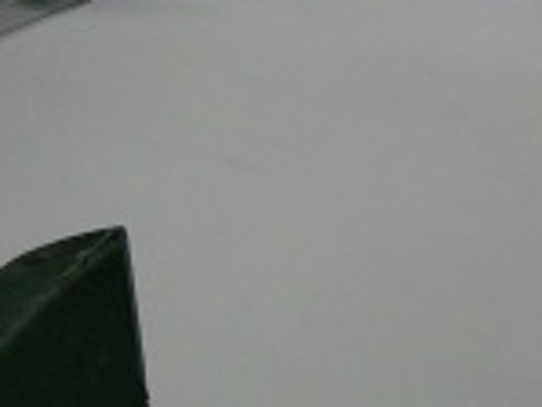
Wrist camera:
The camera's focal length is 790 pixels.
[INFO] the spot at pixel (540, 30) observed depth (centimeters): 36.2
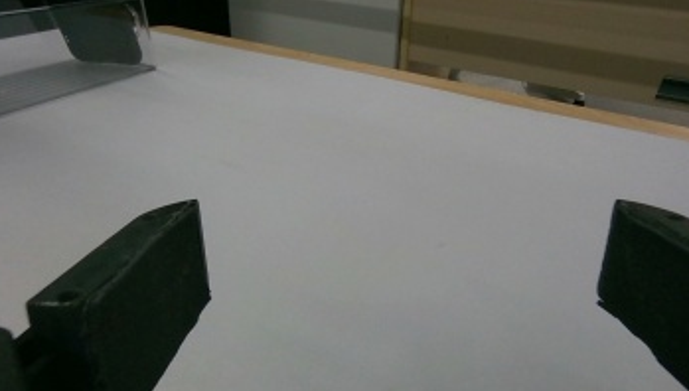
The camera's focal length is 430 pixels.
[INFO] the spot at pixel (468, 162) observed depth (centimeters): 29.9
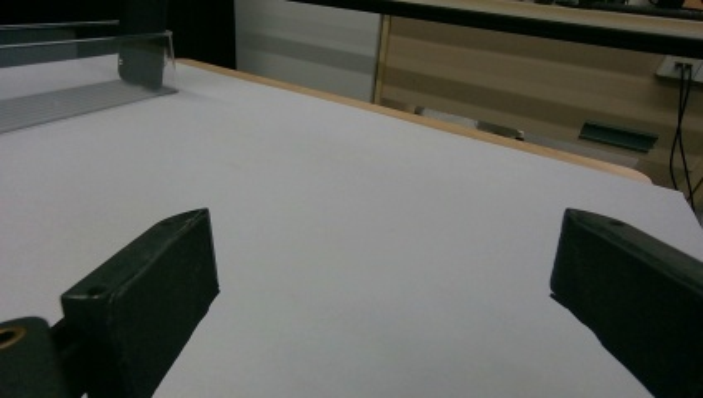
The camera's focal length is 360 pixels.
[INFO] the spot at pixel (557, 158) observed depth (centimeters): 43.9
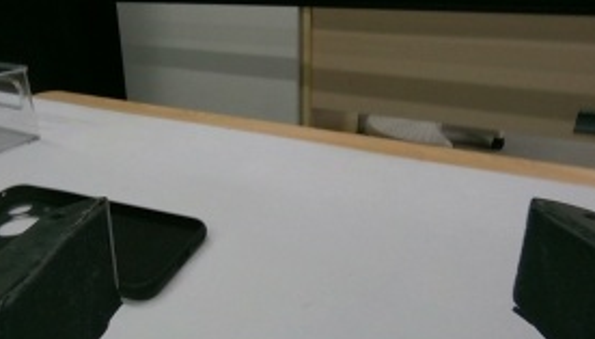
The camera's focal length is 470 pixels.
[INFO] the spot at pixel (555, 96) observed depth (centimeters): 128.3
